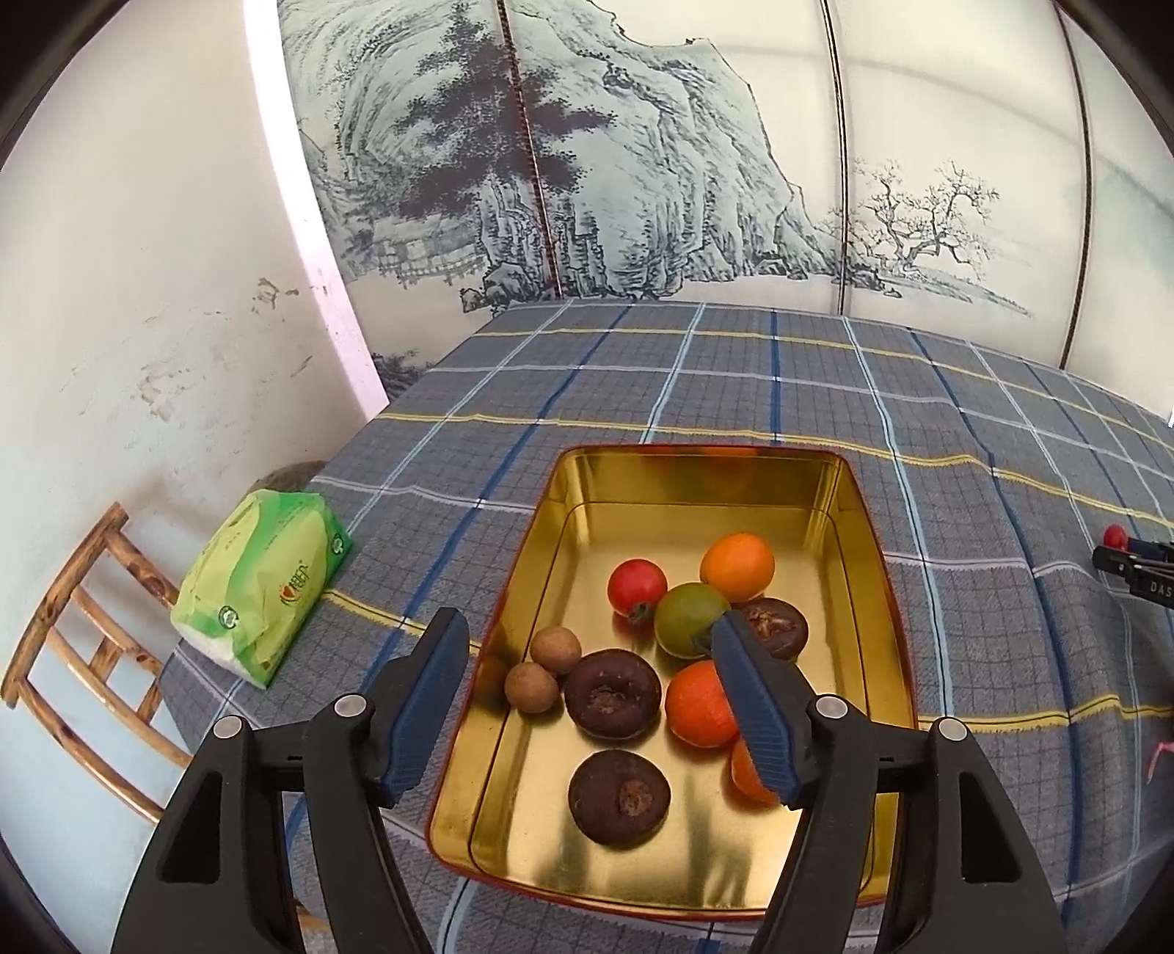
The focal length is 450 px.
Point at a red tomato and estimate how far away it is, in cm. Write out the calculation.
Position in the image: (636, 584)
Edge pixels: (618, 617), (651, 562)
Apparent span = sqrt((651 - 618)^2 + (617 - 562)^2) = 64 px
Physical span: about 3.3 cm
Depth = focal length * physical span / apparent span = 450 * 3.3 / 64 = 23.2 cm
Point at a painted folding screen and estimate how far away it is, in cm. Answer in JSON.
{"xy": [660, 161], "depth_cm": 54.8}
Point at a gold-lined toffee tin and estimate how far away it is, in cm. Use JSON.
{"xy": [858, 528], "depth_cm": 21.0}
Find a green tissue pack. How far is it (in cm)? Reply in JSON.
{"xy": [260, 583], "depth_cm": 22.6}
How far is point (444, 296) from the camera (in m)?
0.797
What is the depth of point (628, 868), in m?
0.140
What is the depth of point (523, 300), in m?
0.772
